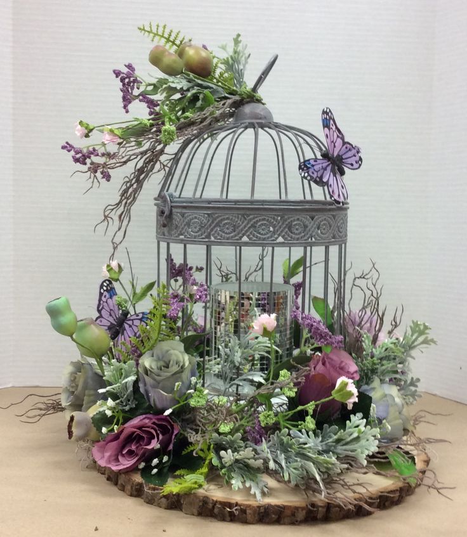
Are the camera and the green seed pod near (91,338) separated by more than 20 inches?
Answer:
yes
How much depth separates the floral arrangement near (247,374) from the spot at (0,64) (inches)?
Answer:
Relative to the floral arrangement near (247,374), the spot at (0,64) is further back by 10.8 inches.
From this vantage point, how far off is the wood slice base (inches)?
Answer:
The estimated depth of the wood slice base from the camera is 37.1 inches.
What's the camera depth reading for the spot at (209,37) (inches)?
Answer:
From the viewpoint of this photo, the spot at (209,37) is 51.8 inches away.
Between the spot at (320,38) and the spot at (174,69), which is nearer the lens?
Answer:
Between the spot at (174,69) and the spot at (320,38), the one more in the foreground is the spot at (174,69).
